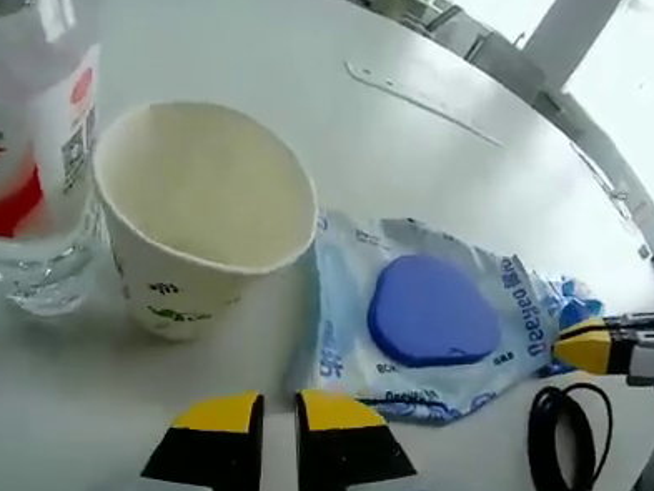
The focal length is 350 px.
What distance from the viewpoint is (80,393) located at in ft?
0.350

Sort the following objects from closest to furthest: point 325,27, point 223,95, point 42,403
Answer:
point 42,403
point 223,95
point 325,27

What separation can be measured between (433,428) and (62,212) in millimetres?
199

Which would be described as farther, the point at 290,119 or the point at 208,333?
the point at 290,119

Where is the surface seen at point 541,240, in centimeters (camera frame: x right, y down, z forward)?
(27.6, -0.5, 38.9)

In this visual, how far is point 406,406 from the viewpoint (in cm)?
16.7

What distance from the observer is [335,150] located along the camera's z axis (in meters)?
0.285

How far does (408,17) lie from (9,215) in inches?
139.28

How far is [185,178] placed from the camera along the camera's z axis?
12.6cm

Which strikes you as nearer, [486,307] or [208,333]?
[208,333]

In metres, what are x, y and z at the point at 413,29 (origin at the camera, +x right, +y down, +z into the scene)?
(0.788, -1.797, 2.499)

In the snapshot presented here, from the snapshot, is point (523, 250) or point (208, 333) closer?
point (208, 333)

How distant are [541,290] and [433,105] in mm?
324

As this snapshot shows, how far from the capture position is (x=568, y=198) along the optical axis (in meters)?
0.596

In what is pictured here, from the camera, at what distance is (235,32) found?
364mm

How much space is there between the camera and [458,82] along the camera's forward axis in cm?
69.3

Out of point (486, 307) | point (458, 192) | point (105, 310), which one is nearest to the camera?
point (105, 310)

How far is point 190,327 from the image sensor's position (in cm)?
12.4

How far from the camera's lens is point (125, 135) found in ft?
0.316

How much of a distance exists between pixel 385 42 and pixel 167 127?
0.664 metres

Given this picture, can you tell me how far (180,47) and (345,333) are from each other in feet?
1.029

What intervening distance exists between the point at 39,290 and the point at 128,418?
62mm

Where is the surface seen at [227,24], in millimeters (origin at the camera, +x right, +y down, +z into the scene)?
(-119, -286, 374)
